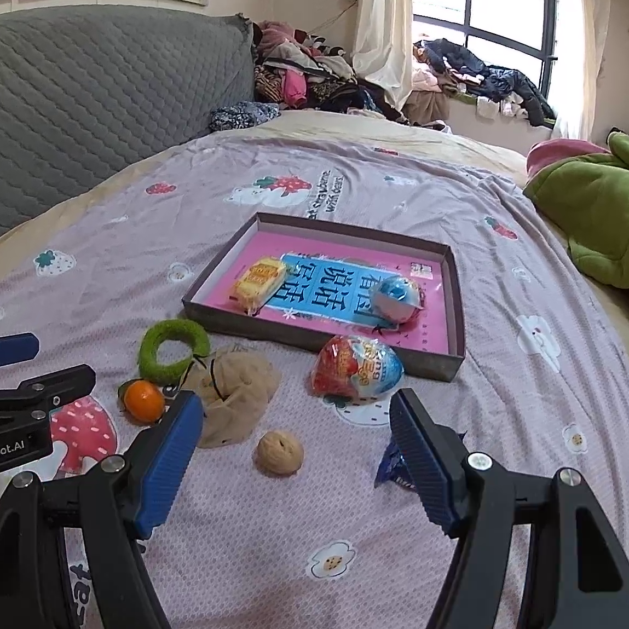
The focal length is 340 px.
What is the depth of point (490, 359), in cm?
32.6
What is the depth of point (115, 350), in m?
0.318
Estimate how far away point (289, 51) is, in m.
1.539
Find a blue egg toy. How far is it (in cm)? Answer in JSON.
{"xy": [397, 298], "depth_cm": 33.0}
